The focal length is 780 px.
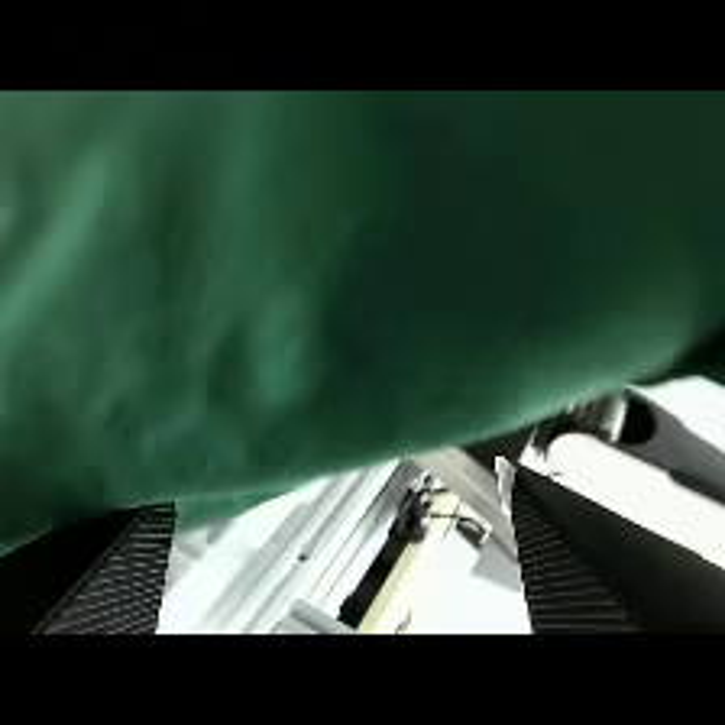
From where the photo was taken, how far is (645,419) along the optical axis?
2.191 ft

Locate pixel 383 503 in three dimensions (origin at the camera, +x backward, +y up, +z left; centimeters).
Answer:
(-64.4, -10.6, -3.8)

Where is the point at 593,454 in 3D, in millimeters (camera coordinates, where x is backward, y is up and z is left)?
(-647, -67, -213)

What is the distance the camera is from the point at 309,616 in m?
0.397

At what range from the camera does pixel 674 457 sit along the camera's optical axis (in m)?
0.641

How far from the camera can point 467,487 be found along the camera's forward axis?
497 millimetres

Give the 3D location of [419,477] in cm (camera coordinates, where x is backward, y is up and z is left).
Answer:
(-68.0, -9.0, -7.1)

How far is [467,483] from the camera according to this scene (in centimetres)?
49.7

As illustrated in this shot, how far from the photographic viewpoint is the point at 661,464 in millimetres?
639

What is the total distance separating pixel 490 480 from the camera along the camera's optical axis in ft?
1.691

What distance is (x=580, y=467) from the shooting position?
656 millimetres

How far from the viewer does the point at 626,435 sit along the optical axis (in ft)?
2.194
